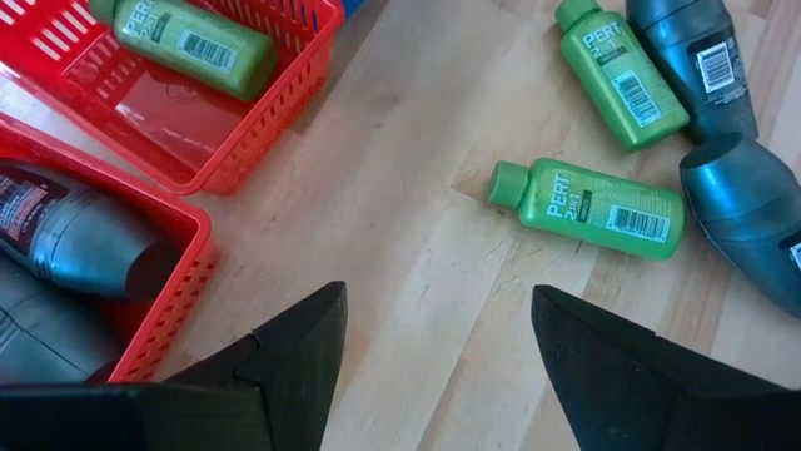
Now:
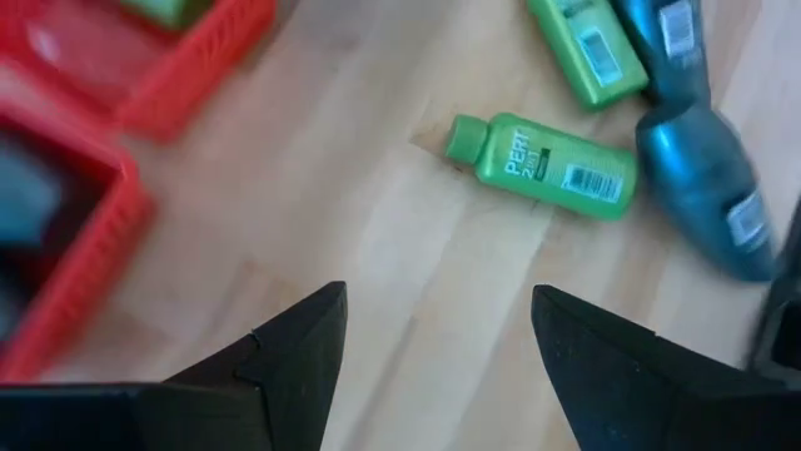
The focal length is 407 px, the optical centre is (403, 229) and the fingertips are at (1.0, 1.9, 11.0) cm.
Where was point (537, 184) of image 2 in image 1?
[581, 226]
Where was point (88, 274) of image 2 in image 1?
[165, 320]
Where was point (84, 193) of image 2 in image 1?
[165, 245]
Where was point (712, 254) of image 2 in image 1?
[775, 294]
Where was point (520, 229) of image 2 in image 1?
[565, 270]
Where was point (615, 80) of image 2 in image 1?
[654, 121]
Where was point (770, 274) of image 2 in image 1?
out of view
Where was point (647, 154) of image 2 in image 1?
[694, 191]
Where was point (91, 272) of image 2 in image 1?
[167, 317]
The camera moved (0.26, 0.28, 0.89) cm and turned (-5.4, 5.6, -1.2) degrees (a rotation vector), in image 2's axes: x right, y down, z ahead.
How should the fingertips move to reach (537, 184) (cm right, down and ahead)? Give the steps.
Match in image 1: (581, 226)
Lens distortion: small
Corrected for the turn = (581, 226) rotated by (5.4, -5.6, 1.2) degrees = (537, 192)
Shift in y = 192 - 184 = 8 px, too small to triangulate
Estimated depth: about 20.7 cm
Right of the camera = (x - centre x) * depth / focal length = (537 - 403) * 20.7 / 407 = 6.8 cm
Down from the camera = (y - centre y) * depth / focal length = (184 - 229) * 20.7 / 407 = -2.3 cm
From the fingertips = (right, down, depth) - fingertips = (6.8, -2.3, 20.7) - (1.0, 1.9, 11.0) = (5.8, -4.2, 9.7) cm
Would the fingertips close on that exact spot? no
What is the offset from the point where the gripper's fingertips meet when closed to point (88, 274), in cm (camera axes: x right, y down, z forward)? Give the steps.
Match in image 1: (165, 320)
Lens distortion: small, but the parallax is too slight for a reliable depth
Estimated depth: about 15.2 cm
Right of the camera: about -12.0 cm
Down from the camera: about 1.7 cm
From the fingertips = (right, down, depth) - fingertips = (-12.0, 1.7, 15.2) - (1.0, 1.9, 11.0) = (-13.0, -0.2, 4.2) cm
Would the fingertips close on that exact spot? no
